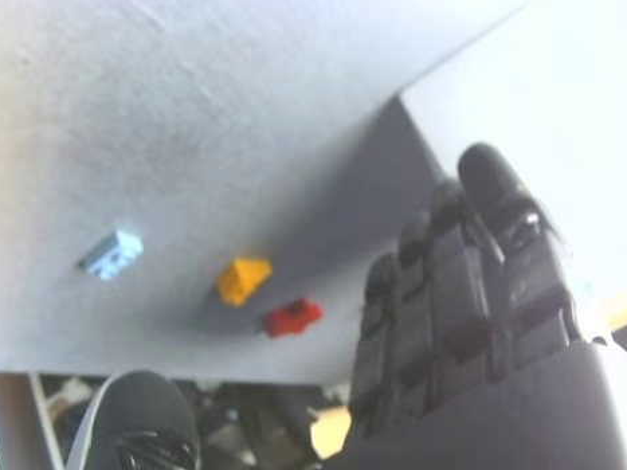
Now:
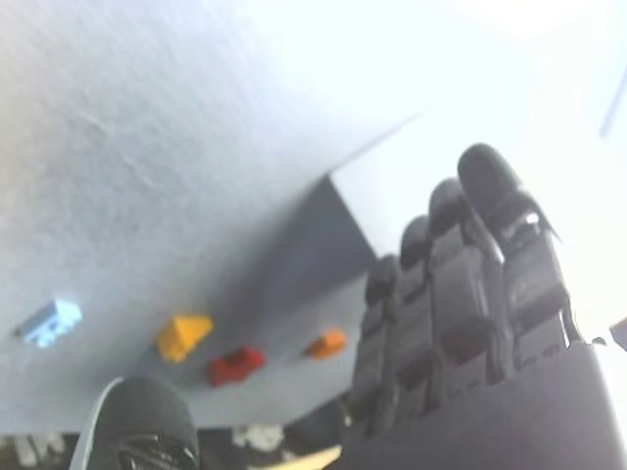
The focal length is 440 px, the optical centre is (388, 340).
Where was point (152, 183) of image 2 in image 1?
[211, 95]
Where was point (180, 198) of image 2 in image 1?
[240, 115]
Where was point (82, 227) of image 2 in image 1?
[141, 146]
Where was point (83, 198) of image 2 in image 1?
[141, 110]
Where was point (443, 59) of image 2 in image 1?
out of view
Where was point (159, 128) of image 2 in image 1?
[218, 24]
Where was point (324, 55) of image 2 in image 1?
out of view
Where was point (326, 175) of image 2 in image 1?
[397, 94]
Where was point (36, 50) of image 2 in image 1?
out of view
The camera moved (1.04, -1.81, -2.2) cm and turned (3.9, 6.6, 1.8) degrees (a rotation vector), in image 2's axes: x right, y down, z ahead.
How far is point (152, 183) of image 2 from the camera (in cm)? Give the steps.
Match in image 1: (211, 95)
Lens distortion: small
Corrected for the turn = (211, 95) rotated by (-3.9, -6.6, -1.8) degrees = (149, 127)
Parallax in y = 127 - 183 = -56 px
Pixels from centre = 127 - 340 = -213 px
Depth = (focal length * move down - pixels from centre * move ahead) / parallax = (440 * (-1.81) - (-213) * (-2.2)) / (-56) = (-796.4 - 468.6) / (-56) = -1265 / (-56) = 22.6 cm
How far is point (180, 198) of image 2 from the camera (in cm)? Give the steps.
Match in image 1: (240, 115)
Lens distortion: small
Corrected for the turn = (240, 115) rotated by (-3.9, -6.6, -1.8) degrees = (180, 148)
Parallax in y = 148 - 198 = -50 px
Pixels from centre = 148 - 340 = -192 px
Depth = (focal length * move down - pixels from centre * move ahead) / parallax = (440 * (-1.81) - (-192) * (-2.2)) / (-50) = (-796.4 - 422.4) / (-50) = -1218.8 / (-50) = 24.4 cm
